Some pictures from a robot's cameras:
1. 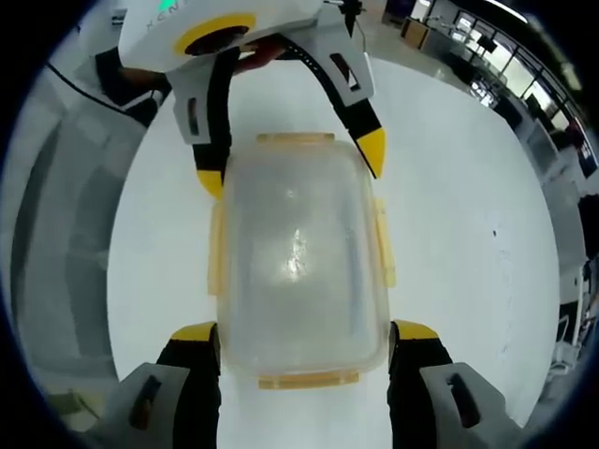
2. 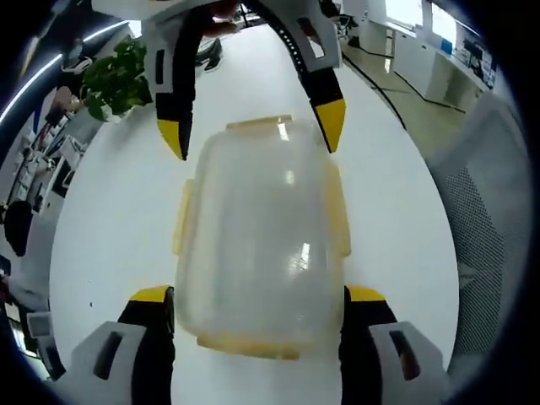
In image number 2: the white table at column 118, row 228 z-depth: 24.5 cm
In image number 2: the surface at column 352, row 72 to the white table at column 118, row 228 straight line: 60.1 cm
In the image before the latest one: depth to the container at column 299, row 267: 12.6 cm
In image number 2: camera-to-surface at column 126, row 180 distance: 29.9 cm
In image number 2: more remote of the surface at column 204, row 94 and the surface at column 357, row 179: the surface at column 204, row 94
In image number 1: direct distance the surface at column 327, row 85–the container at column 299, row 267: 11.5 cm
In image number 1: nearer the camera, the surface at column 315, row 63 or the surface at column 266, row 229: the surface at column 315, row 63
